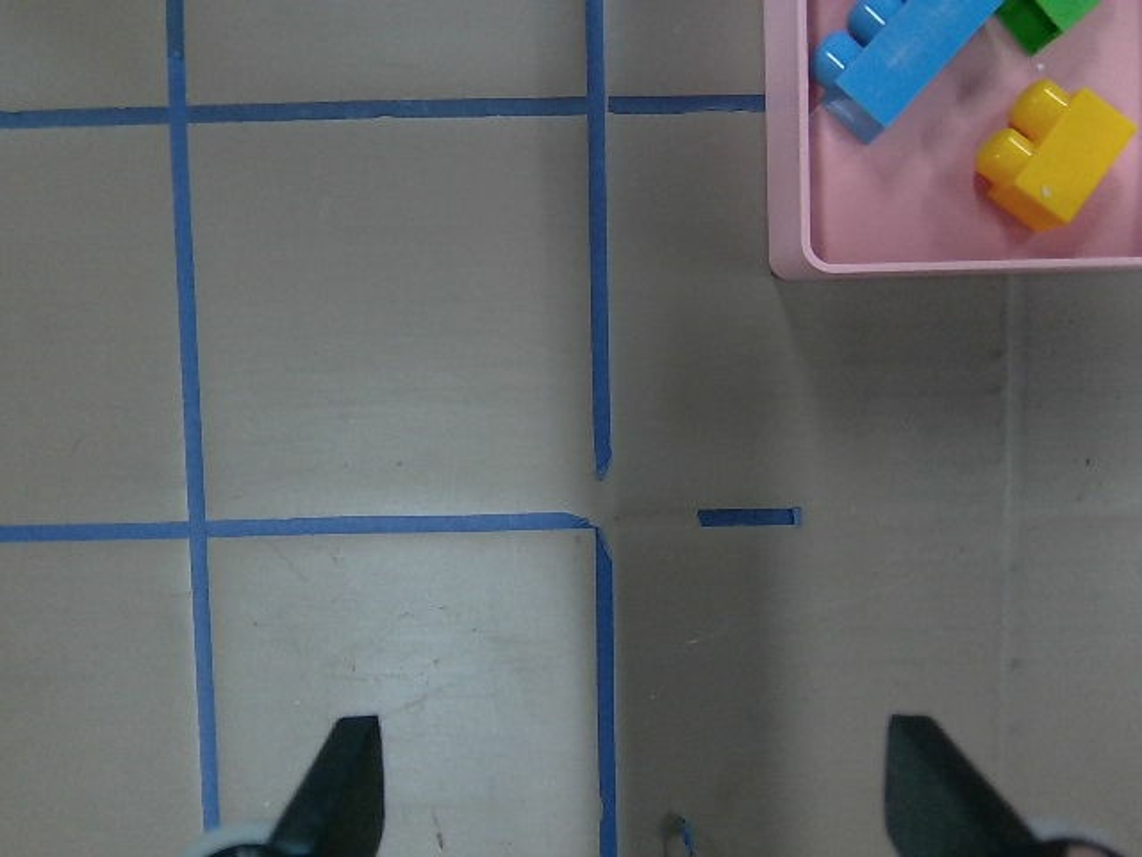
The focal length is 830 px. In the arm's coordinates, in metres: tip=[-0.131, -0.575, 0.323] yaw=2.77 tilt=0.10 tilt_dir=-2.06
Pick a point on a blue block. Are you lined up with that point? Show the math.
Blue block: pixel (875, 66)
Where the gripper would land: (596, 519)
Offset right in the image ≈ 0.153 m
Offset up in the image ≈ 0.242 m
Image right, in the arm's axes = (cos(yaw), sin(yaw)) = (cos(2.77), sin(2.77)) = (-0.932, 0.363)
Image up, in the arm's axes = (-sin(yaw), cos(yaw)) = (-0.363, -0.932)
Move = offset right * image right + offset up * image up = 0.153 * (-0.932, 0.363) + 0.242 * (-0.363, -0.932) = (-0.230, -0.170) m
Target = tip + move = (-0.131, -0.575) + (-0.230, -0.170) = (-0.361, -0.745) m
Distance to move = sqrt((-0.230)^2 + (-0.170)^2) = 0.286 m
Lined up (within 0.02 m)? 0.286 >= 0.02, so no
